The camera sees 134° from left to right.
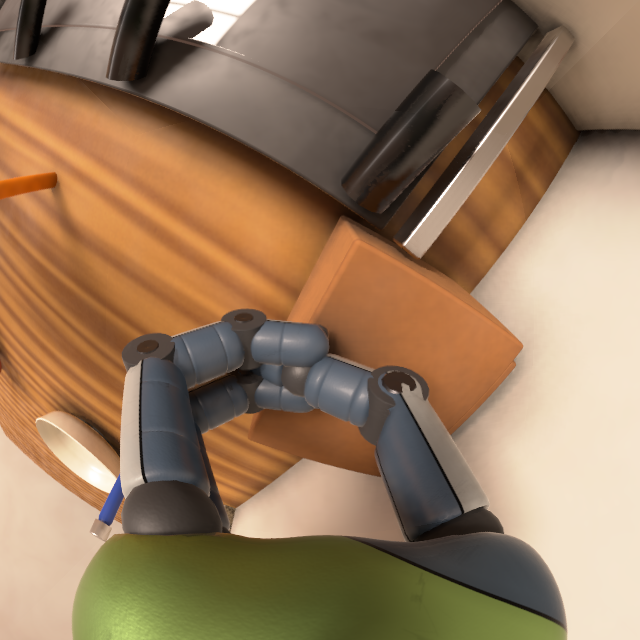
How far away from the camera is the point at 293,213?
0.172 m

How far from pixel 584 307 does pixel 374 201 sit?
0.412 ft

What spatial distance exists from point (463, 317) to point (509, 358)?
0.134 ft

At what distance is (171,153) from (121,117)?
6.6 centimetres

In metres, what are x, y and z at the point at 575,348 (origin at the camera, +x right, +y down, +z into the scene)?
(0.128, 0.014, 0.094)

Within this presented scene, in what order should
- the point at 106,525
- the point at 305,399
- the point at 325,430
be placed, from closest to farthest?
1. the point at 305,399
2. the point at 325,430
3. the point at 106,525

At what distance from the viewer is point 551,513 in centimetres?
6.3

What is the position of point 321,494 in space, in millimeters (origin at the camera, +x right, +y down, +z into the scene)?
(1, 163, 219)

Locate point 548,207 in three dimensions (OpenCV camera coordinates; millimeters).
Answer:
(174, -86, 144)

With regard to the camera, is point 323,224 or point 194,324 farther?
point 194,324

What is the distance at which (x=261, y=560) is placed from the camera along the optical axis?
0.025 m

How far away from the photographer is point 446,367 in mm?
113

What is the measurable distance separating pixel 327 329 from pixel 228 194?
0.126 m

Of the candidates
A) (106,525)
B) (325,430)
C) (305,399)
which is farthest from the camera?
(106,525)

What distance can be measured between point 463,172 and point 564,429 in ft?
0.414

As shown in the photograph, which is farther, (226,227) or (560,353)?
(226,227)

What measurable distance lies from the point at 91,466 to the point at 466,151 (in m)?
0.655

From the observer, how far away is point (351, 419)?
0.082 m

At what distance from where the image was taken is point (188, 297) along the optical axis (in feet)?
0.661

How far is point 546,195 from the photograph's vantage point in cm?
14.9

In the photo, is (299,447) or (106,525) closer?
(299,447)

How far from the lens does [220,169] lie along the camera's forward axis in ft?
0.516

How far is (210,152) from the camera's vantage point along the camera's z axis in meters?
0.151
